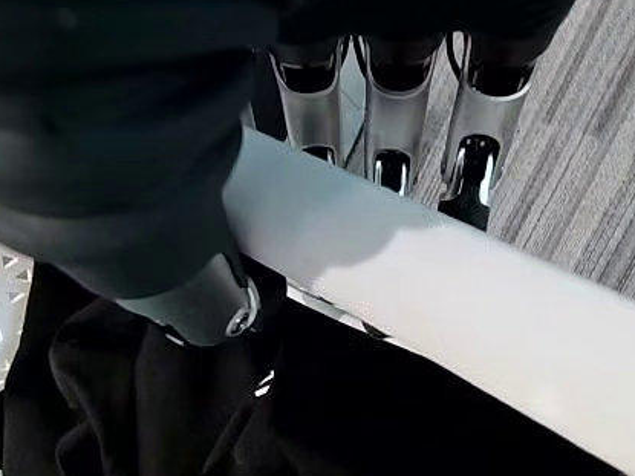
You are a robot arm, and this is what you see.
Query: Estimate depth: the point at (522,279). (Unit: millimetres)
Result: Roughly 86 mm
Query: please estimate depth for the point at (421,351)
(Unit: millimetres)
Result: Roughly 89 mm
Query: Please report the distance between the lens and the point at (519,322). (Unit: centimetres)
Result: Roughly 8.1 cm
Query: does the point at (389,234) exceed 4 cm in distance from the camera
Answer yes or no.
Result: Yes
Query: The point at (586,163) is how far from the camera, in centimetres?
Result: Roughly 63.6 cm
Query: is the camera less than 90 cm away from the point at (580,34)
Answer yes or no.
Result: Yes
